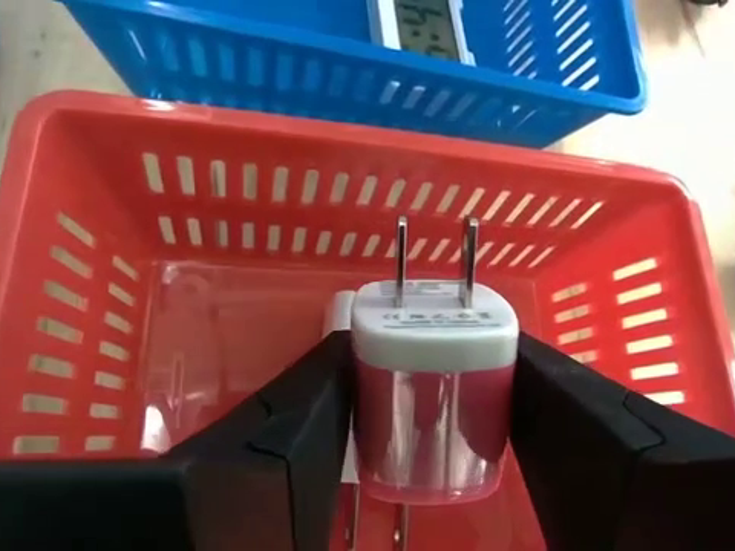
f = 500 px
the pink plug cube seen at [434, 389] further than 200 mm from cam No.
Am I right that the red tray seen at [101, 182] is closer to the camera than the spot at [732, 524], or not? No.
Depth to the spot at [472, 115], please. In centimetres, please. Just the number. 13.8
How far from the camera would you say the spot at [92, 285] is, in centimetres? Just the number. 11.1
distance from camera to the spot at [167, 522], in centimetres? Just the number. 3.7
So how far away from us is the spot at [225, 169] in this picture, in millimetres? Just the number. 112
